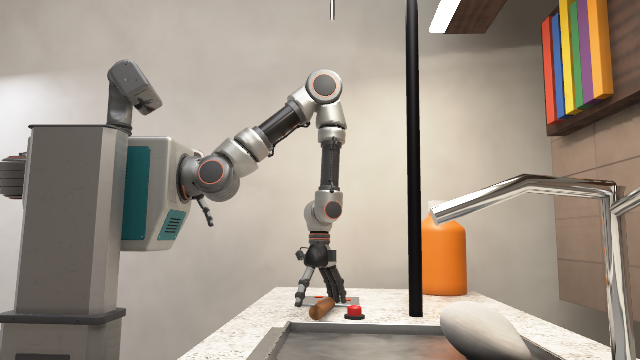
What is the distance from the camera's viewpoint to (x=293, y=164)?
2.03 metres

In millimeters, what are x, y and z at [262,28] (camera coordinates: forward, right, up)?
(2125, -275, 726)

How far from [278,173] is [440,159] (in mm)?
737

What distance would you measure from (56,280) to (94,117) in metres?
1.41

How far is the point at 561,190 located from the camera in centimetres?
62.2

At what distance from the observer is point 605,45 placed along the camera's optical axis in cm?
125.3

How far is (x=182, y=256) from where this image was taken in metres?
2.00

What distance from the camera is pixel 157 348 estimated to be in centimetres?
195.6

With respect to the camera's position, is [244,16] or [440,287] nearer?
[440,287]

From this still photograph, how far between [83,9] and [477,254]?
220.4 cm

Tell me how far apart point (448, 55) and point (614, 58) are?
2.922ft

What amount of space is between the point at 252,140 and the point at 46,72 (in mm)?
1595

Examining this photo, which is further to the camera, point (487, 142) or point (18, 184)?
point (487, 142)

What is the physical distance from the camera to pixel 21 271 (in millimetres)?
914

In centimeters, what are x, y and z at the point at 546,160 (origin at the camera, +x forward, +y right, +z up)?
(197.5, 100.9, 8.7)

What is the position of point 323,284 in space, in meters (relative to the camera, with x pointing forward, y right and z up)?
(1.955, 0.015, -0.461)

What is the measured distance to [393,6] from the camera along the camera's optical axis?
210.5 cm

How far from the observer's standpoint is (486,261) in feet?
6.34

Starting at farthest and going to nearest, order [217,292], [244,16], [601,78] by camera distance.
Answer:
[244,16] → [217,292] → [601,78]

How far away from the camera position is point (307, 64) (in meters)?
2.09

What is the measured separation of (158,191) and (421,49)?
58.28 inches

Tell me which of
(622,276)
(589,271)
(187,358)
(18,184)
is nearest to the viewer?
(622,276)

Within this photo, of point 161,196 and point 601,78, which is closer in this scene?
point 161,196
